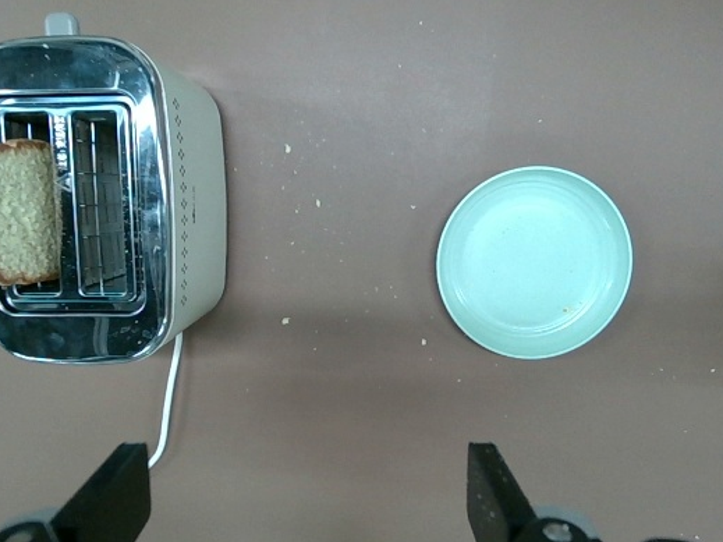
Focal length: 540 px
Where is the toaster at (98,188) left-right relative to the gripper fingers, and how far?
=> 18.6 cm left
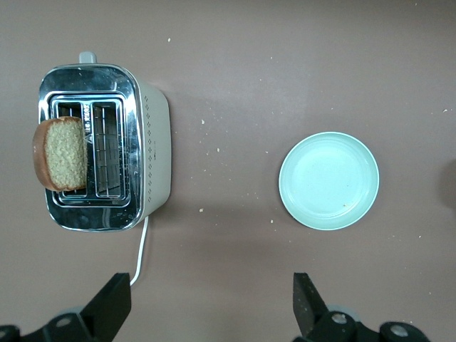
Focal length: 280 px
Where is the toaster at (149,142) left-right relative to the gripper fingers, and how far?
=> 11.5 cm left
